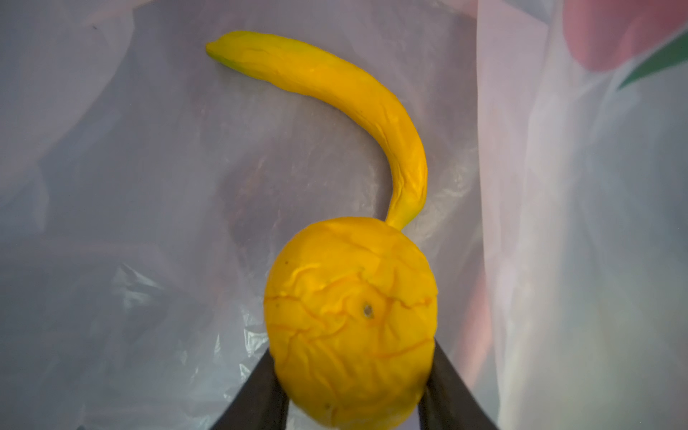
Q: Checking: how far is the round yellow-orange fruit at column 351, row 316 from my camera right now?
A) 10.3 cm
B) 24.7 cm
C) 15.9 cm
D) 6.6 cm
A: D
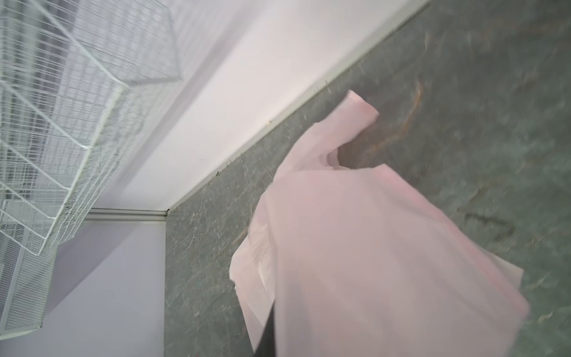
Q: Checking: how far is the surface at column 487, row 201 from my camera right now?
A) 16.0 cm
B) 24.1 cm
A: B
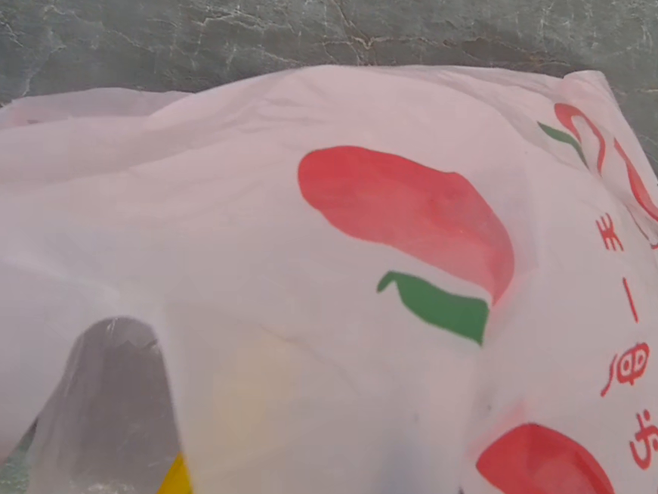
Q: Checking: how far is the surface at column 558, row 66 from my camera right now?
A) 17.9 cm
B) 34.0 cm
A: B
